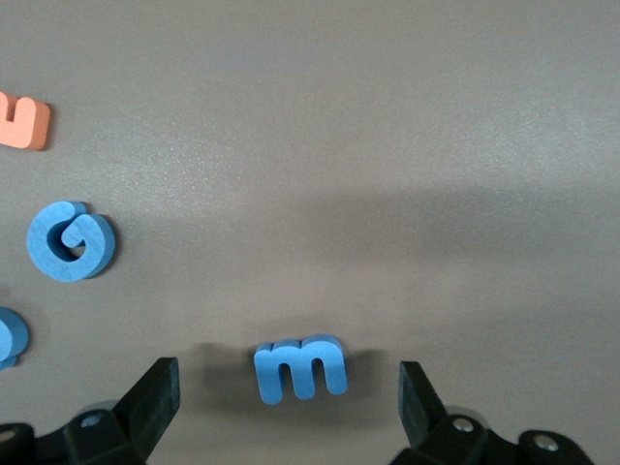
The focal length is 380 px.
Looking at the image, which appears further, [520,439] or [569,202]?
[569,202]

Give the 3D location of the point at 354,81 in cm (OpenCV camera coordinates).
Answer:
(1.6, -6.2, 15.0)

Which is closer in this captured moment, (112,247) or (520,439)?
(520,439)

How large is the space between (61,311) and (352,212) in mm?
133

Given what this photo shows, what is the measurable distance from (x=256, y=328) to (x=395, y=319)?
0.060 m

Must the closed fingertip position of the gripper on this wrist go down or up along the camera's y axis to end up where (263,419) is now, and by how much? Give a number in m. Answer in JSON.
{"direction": "down", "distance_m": 0.019}

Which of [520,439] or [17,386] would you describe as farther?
[17,386]

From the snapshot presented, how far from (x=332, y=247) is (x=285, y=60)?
0.078 metres

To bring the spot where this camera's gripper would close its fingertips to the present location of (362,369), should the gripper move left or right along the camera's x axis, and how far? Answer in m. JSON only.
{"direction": "right", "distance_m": 0.032}

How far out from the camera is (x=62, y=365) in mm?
164

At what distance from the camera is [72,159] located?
155mm

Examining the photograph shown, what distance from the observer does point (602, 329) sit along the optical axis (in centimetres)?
15.8

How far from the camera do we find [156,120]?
0.153 metres

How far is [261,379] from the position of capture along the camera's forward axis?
0.506ft

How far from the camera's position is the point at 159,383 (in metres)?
0.131

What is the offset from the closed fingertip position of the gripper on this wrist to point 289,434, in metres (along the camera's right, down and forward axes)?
(0.000, 0.025, 0.001)

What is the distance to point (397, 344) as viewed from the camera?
0.160 metres

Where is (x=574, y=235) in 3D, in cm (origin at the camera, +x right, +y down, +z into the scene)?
(10.8, 0.0, 15.4)

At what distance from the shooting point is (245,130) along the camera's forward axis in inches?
5.99

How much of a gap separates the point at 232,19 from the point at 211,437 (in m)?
0.177

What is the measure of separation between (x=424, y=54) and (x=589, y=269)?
0.367 ft

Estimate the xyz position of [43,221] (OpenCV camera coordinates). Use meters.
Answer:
(-0.108, -0.006, 0.149)

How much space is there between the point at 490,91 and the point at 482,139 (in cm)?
1.9

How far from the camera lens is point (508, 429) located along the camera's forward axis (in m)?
0.163

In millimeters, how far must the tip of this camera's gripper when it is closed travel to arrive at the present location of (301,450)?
34
